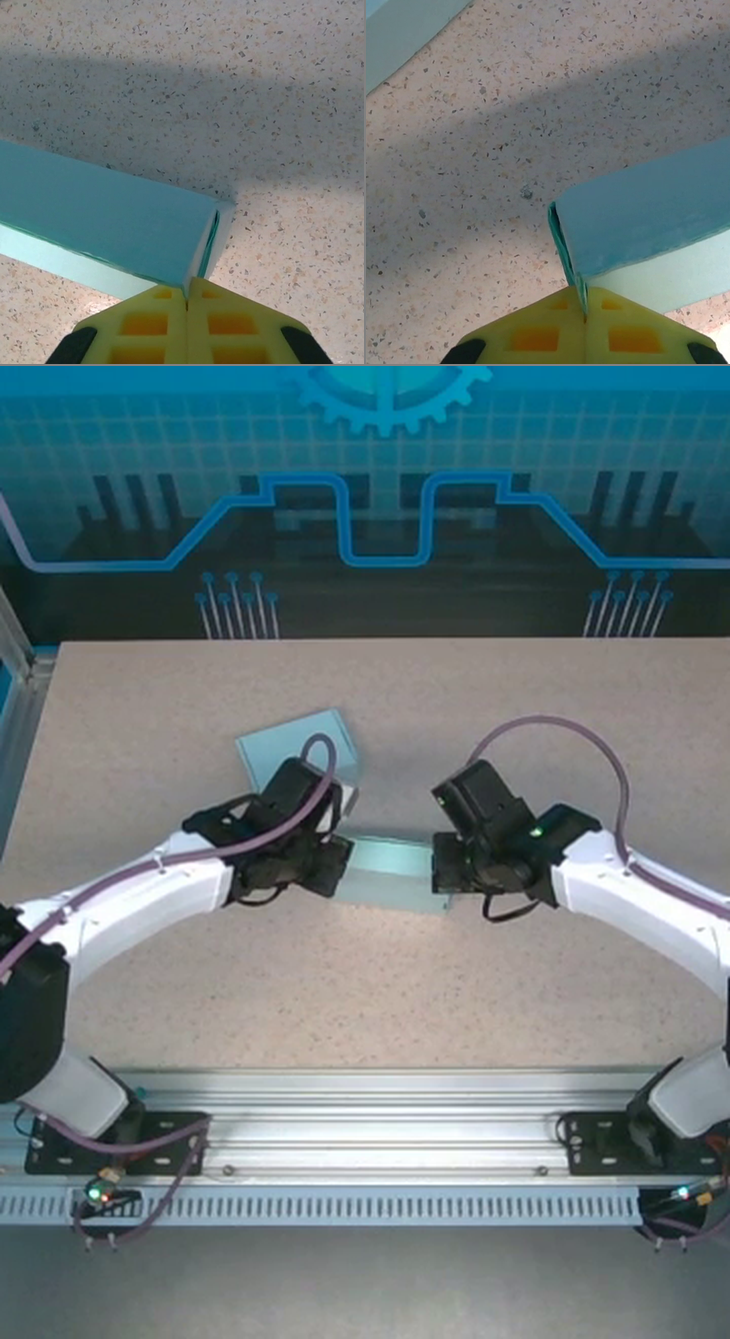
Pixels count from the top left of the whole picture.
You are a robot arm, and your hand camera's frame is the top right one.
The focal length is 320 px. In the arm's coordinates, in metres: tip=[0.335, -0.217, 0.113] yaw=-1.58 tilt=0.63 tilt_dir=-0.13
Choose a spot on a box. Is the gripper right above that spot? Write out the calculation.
Box: at (706, 205)
Where the gripper would land: (573, 270)
Error right in the picture ≈ 0.034 m
Error up in the picture ≈ 0.029 m
Picture right, in the arm's axes = (cos(yaw), sin(yaw)) = (cos(-1.58), sin(-1.58)) = (-0.009, -1.000)
Picture up, in the arm's axes = (-sin(yaw), cos(yaw)) = (1.000, -0.009)
Move = error right · picture right + error up · picture up = 0.034 · (-0.009, -1.000) + 0.029 · (1.000, -0.009) = (0.029, -0.034) m
New position = tip + move = (0.335, -0.217) + (0.029, -0.034) = (0.364, -0.251) m
Distance to move = √(0.029² + (-0.034)²) = 0.045 m
Lined up (within 0.02 m)? 0.045 ≥ 0.02, so no
